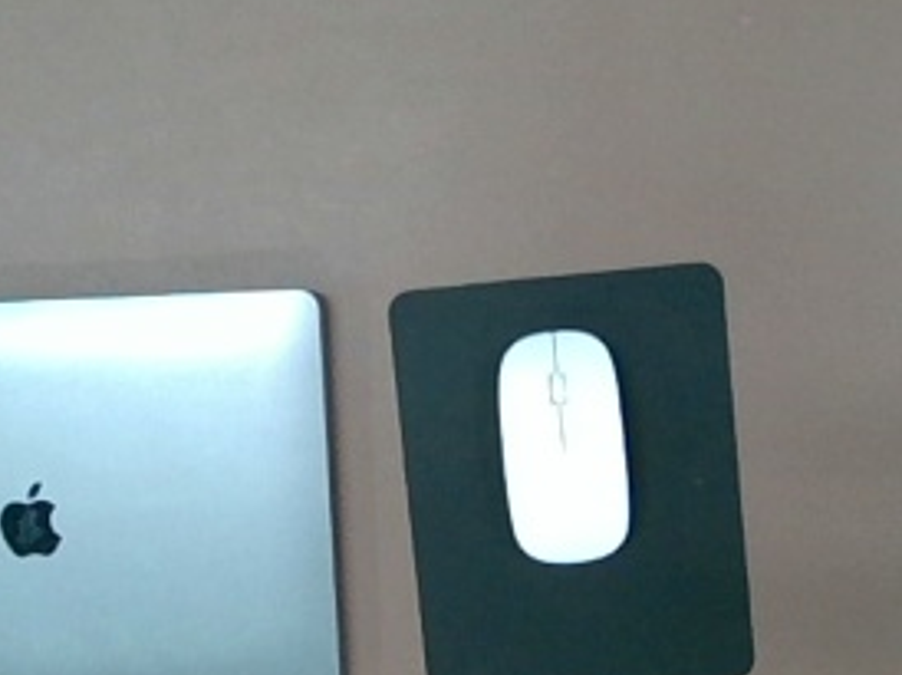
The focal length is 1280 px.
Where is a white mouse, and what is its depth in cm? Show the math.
Pixel: (557, 390)
Endpoints: (554, 330), (573, 560)
Apparent span = sqrt((573 - 554)^2 + (560 - 330)^2) = 231 px
Real span ≈ 11.2 cm
Distance from the camera = focal length * real span / apparent span = 1280 * 11.2 / 231 = 62.1 cm
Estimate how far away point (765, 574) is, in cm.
63.5
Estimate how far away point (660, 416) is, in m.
0.630
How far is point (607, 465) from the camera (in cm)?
61.4
